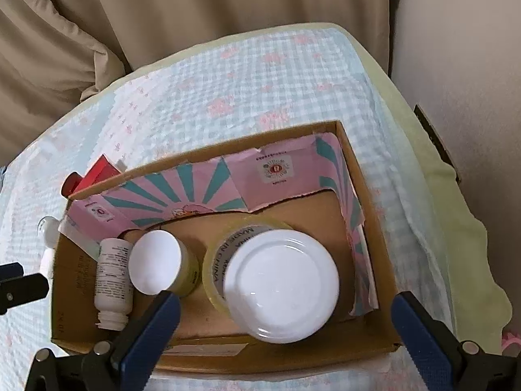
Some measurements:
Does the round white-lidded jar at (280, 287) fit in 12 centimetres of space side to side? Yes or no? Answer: Yes
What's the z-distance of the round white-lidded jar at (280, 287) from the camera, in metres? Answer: 0.13 metres
